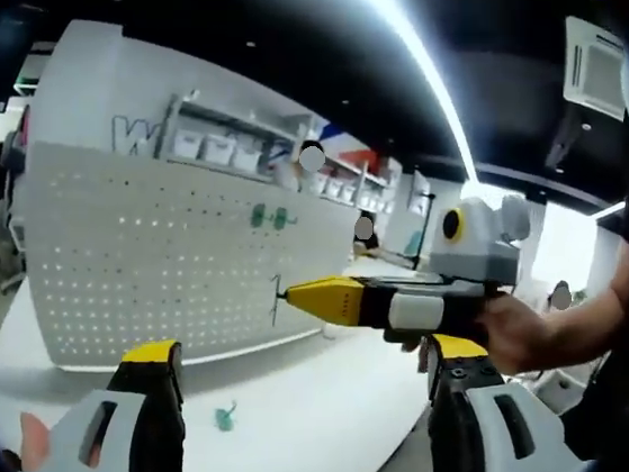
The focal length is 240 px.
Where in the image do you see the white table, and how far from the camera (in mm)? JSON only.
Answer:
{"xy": [333, 417], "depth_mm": 349}

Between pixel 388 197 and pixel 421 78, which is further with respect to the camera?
pixel 388 197

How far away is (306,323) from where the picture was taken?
0.617 meters

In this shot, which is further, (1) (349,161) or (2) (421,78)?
(1) (349,161)

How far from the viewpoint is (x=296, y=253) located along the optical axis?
0.512 metres

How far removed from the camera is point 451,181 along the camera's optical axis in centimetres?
502.1

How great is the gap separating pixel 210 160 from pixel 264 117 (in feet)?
4.246

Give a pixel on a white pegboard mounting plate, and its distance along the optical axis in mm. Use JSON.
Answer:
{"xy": [153, 266], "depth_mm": 299}

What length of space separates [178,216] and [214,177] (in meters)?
0.082

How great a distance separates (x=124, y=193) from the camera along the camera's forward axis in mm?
242

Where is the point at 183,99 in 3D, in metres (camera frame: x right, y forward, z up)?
(-1.148, 1.642, 1.216)

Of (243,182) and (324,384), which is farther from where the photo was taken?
(324,384)

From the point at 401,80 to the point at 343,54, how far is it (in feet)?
2.629

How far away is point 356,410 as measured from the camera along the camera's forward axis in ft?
1.231

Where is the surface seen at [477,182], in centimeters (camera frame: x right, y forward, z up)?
(384.6, 457.0, 121.9)

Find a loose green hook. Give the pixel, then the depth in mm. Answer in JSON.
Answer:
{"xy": [224, 417], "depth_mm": 284}

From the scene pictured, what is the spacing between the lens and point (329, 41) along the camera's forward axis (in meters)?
1.887

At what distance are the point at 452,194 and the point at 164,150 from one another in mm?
5649

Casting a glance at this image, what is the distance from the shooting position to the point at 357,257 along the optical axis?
77.25 inches

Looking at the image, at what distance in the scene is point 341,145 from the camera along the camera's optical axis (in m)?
4.157
